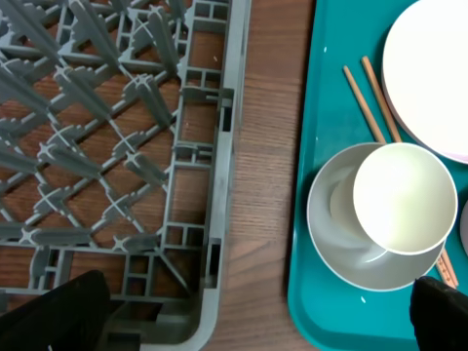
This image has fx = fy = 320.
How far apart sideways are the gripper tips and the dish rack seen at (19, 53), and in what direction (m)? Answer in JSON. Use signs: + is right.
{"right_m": -0.214}
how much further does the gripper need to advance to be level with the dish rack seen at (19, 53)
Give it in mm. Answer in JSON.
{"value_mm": 226}
